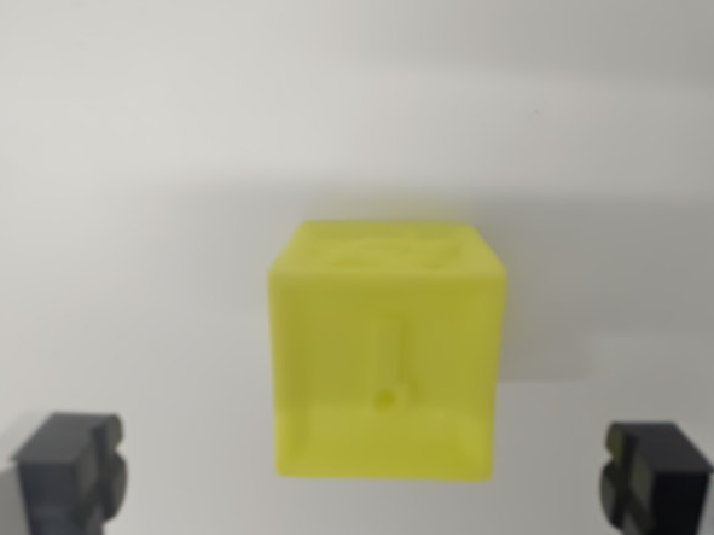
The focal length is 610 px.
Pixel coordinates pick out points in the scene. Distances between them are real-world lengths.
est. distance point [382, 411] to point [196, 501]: 0.102 meters
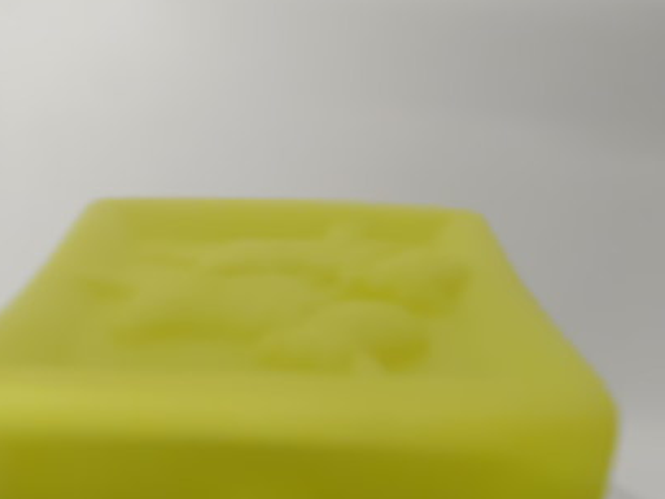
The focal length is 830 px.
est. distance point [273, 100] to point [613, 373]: 0.199 meters
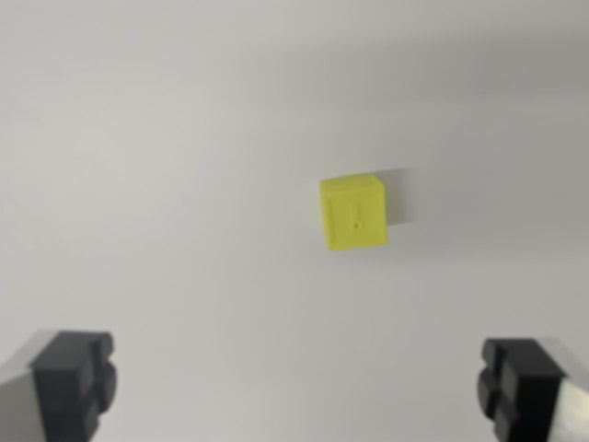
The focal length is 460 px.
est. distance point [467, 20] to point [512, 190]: 0.161 meters
